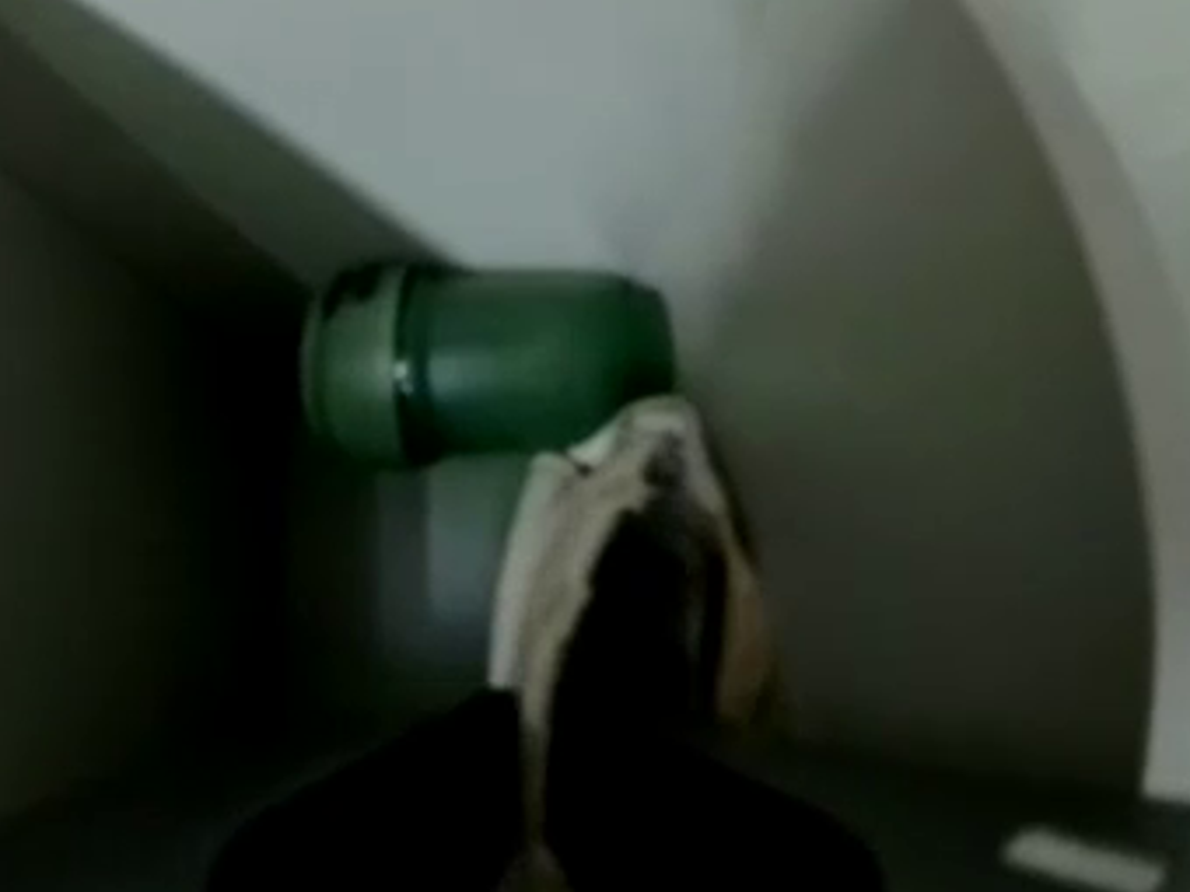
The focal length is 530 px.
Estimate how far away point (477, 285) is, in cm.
20.2
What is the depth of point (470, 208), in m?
0.185
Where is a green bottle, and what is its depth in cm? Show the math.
Position in the image: (481, 358)
Opposite edges: (488, 271), (488, 452)
Apparent span = 452 - 271 = 181 px
Physical span ≈ 7.1 cm
Distance = focal length · physical span / apparent span = 530 · 7.1 / 181 = 20.8 cm
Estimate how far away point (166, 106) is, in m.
0.120
